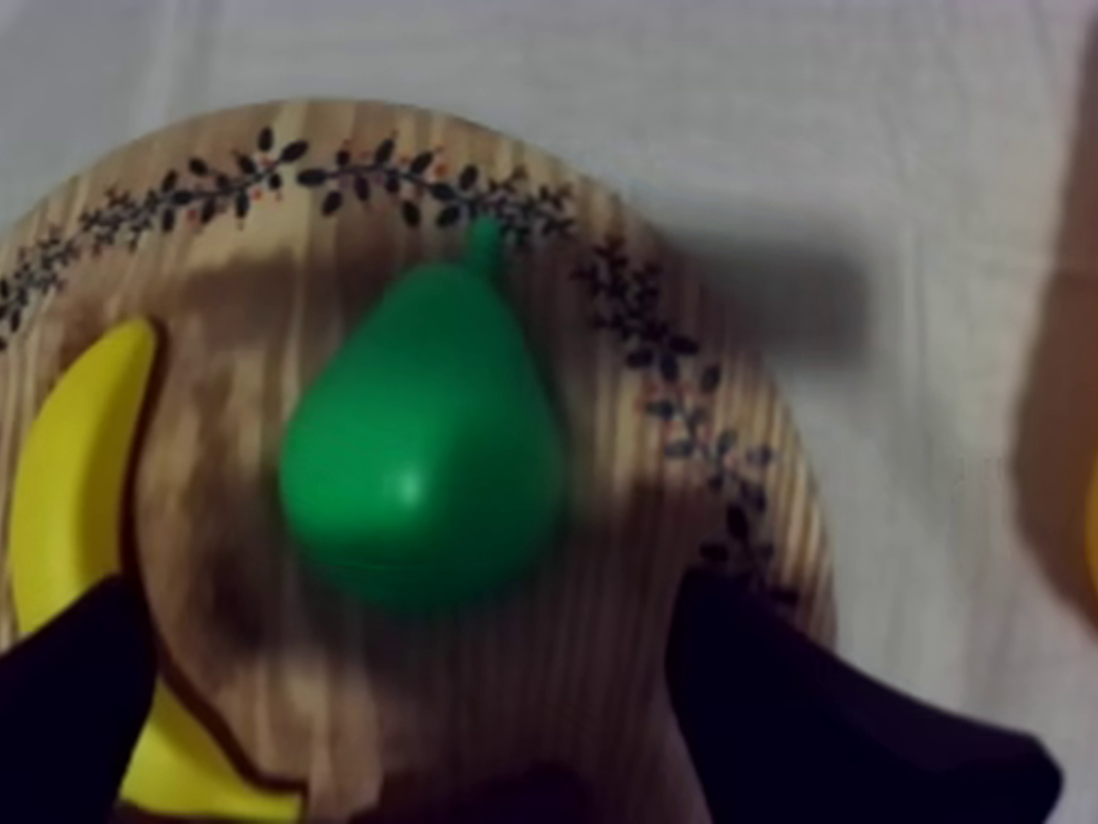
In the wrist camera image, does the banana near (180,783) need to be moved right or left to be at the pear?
Right.

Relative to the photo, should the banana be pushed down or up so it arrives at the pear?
Up.

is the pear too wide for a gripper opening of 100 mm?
No.

